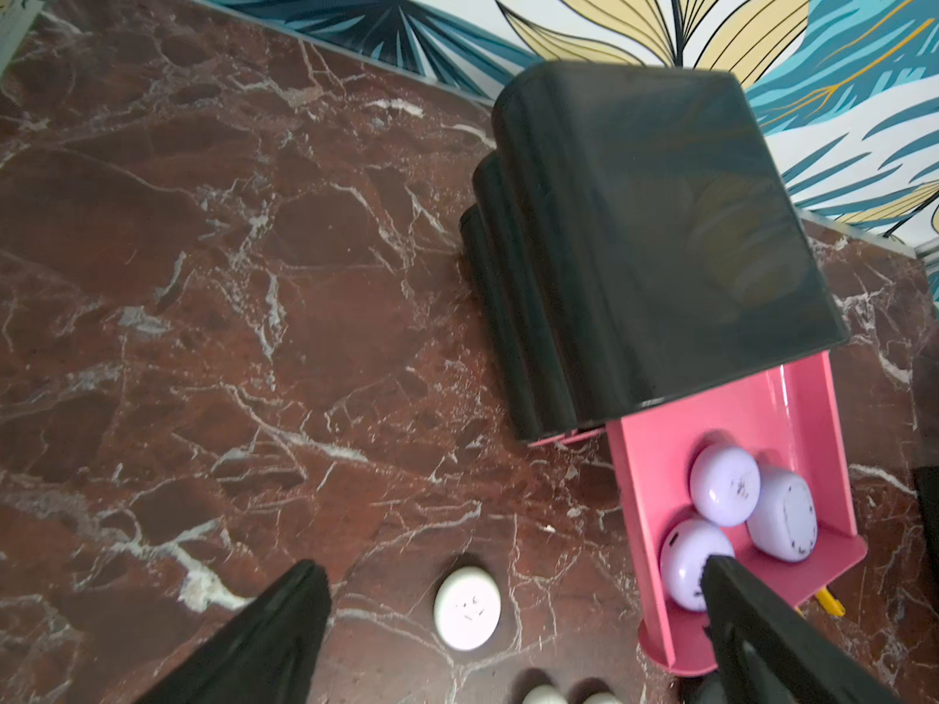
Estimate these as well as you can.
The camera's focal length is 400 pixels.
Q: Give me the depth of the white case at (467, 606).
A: Approximately 0.287 m.
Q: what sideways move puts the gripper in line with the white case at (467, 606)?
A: 0.034 m to the left, roughly.
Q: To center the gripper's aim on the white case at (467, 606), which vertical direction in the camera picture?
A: The answer is down.
